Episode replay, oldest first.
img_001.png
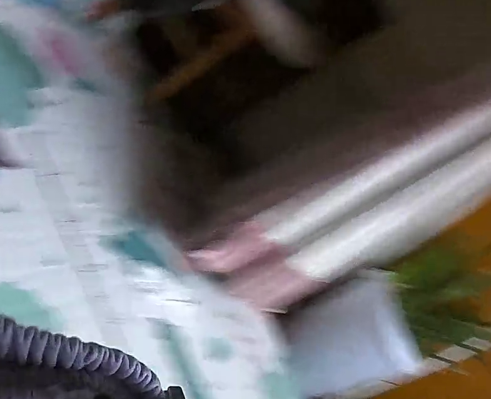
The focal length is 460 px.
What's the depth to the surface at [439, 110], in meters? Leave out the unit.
0.818

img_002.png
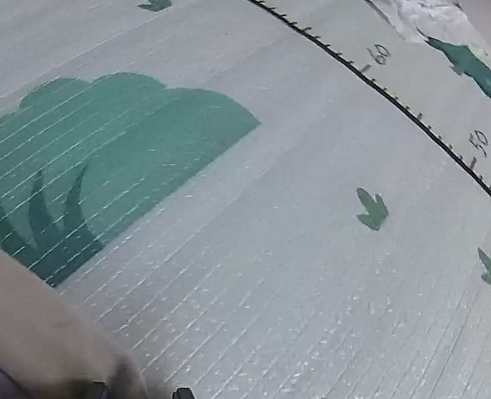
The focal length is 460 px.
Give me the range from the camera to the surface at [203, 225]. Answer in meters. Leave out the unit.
0.201

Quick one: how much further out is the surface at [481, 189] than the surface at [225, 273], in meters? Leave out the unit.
0.098

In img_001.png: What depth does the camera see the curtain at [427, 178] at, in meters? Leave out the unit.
0.910

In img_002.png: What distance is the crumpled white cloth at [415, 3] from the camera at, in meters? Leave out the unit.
0.432

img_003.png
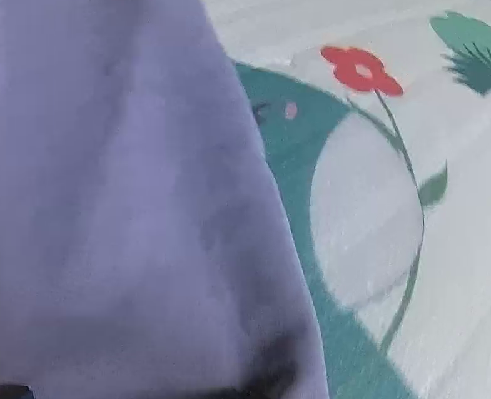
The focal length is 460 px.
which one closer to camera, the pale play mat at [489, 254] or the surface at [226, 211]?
surface at [226, 211]

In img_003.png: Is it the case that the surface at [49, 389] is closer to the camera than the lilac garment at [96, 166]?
Yes.

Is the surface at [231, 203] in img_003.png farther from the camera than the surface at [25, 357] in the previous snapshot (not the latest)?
Yes.

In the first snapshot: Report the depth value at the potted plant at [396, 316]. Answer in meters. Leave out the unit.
1.210

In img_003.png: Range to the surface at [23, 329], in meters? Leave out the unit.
0.135

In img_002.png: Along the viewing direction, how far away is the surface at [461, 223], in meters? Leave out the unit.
0.263

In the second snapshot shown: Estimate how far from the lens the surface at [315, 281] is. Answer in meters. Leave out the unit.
0.204

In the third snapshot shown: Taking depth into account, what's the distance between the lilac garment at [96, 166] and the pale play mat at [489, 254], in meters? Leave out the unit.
0.207

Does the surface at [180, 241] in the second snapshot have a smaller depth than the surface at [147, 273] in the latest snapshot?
No.

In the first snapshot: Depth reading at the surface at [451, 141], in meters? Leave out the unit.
0.845

